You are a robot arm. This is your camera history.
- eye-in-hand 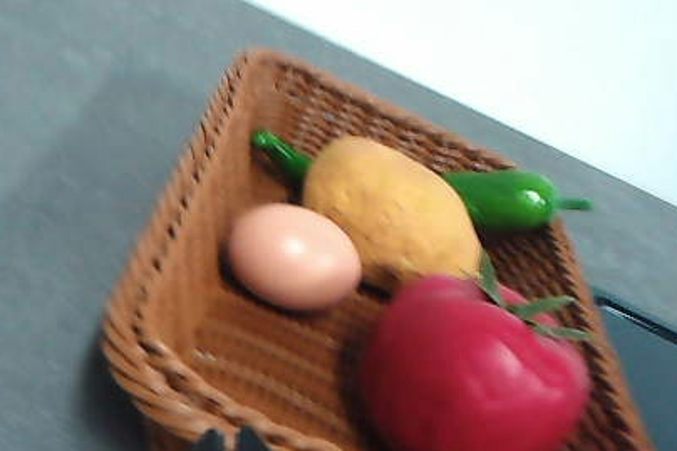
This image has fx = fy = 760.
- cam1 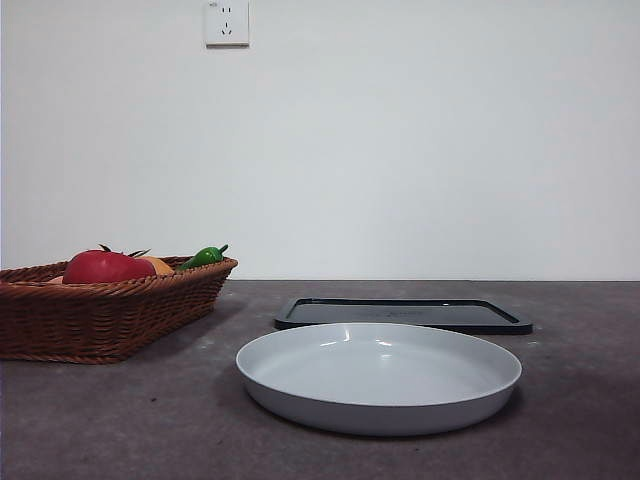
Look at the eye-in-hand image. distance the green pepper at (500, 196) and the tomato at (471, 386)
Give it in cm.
About 17.7 cm apart.

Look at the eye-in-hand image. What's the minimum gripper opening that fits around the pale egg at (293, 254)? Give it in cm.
Just about 4.3 cm.

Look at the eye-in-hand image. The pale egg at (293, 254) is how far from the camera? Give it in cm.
Approximately 31.0 cm.

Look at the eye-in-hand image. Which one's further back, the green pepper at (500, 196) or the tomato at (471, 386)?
The green pepper is the farther one.

